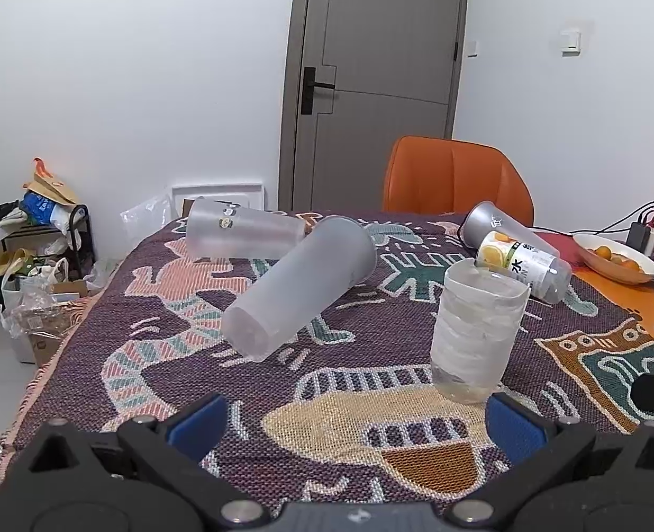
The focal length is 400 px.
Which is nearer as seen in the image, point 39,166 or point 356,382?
point 356,382

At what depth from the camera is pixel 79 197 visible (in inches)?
66.46

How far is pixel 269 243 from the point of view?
512 millimetres

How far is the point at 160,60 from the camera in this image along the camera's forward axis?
5.051 ft

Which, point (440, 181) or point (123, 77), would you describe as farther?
point (123, 77)

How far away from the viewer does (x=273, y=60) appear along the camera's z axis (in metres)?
1.652

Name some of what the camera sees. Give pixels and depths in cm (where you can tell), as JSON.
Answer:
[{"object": "orange-label cup", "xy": [524, 264], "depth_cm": 46.9}, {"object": "tall frosted cup", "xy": [301, 293], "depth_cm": 35.9}, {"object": "orange chair", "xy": [455, 179], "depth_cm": 106.5}, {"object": "clear ribbed cup", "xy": [476, 333]}, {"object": "grey cup", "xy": [500, 227], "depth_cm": 56.0}]

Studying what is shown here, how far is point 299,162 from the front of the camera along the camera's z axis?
6.147ft

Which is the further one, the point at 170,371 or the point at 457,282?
the point at 170,371

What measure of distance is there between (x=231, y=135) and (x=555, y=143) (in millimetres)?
1392

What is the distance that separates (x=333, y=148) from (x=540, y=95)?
0.999 m

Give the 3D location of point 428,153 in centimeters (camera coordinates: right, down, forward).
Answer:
(27.3, -31.3, 103.0)

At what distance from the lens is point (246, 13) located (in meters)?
1.533

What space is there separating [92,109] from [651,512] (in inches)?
81.97

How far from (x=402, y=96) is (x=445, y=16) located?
0.525m

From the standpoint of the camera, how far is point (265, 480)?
0.709 feet

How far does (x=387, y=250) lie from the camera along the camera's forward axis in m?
0.595

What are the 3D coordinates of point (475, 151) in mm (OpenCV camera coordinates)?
(435, -347, 1081)
